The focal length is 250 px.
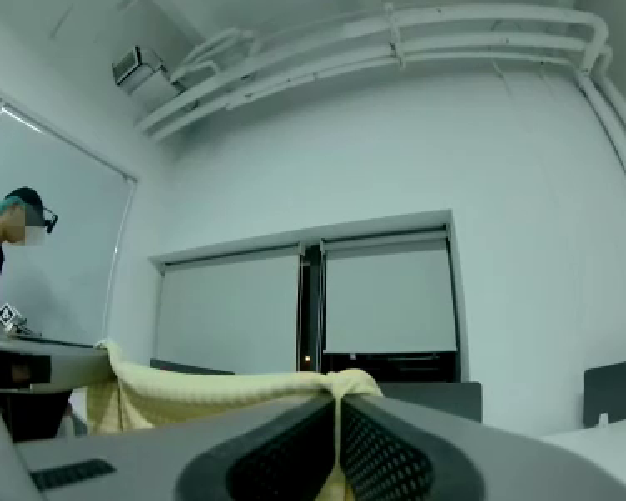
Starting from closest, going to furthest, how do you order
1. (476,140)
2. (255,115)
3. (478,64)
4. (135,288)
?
1. (476,140)
2. (478,64)
3. (135,288)
4. (255,115)

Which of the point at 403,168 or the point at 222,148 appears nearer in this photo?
the point at 403,168

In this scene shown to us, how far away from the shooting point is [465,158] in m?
1.12

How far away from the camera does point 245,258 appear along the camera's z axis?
1.64m

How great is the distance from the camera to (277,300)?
144.9 centimetres

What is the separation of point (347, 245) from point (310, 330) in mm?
525

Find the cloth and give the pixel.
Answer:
[215,393]

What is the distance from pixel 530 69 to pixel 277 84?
1.70m

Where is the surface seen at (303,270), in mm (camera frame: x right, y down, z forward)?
(-56, 119, 1506)

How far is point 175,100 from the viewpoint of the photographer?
1.67 meters

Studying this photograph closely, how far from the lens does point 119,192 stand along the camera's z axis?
5.808ft

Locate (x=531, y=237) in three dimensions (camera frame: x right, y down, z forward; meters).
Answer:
(0.963, -0.077, 0.877)

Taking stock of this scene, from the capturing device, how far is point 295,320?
4.472 feet

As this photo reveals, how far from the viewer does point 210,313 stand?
1629 millimetres

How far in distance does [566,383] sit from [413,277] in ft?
2.84

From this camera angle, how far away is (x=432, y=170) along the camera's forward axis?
1.18 meters

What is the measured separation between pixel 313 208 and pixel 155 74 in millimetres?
1762

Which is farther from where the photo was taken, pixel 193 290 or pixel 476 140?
pixel 193 290
